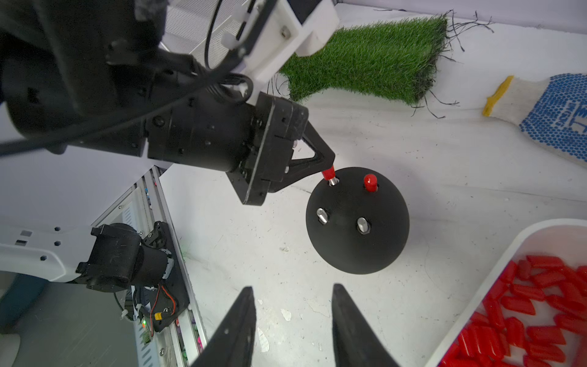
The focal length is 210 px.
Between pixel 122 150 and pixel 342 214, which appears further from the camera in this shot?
pixel 342 214

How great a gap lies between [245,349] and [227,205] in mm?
367

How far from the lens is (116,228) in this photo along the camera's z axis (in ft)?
1.07

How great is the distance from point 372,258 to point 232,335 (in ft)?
0.57

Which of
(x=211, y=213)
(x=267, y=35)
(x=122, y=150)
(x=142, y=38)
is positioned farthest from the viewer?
(x=211, y=213)

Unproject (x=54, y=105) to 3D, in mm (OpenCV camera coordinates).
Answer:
(-101, -30, 88)

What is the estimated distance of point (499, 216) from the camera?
250mm

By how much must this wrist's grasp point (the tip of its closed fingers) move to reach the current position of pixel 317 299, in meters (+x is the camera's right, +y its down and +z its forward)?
(0.038, 0.105, 0.191)

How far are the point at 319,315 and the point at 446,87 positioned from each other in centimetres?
39.7

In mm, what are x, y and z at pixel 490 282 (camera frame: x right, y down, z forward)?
(175, 84, 180)

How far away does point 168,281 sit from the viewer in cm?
39.0

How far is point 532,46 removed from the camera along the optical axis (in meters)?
0.32

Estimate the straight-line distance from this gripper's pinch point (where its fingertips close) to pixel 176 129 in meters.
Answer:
0.10

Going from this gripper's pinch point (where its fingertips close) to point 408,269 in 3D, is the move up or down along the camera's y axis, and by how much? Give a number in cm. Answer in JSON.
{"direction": "down", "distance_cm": 5.6}

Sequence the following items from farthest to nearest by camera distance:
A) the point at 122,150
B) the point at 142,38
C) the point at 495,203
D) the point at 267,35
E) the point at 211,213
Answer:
the point at 211,213 → the point at 495,203 → the point at 267,35 → the point at 122,150 → the point at 142,38

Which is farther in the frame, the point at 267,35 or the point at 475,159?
the point at 475,159

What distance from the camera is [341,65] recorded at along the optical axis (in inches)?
15.61

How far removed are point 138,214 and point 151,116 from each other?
549mm

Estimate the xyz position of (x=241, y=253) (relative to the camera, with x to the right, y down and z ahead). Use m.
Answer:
(-0.087, 0.123, 0.366)

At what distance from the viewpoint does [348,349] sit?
6.8 centimetres

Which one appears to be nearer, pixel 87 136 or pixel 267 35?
pixel 87 136

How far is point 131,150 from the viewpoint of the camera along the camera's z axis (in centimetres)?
11.4

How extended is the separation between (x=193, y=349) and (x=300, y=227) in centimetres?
24.6

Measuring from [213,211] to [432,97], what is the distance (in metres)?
0.46

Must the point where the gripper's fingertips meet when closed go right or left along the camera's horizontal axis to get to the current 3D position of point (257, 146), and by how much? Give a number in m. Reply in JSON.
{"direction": "left", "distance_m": 0.020}

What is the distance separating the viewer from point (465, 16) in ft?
1.37

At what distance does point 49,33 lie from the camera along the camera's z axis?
6.3 cm
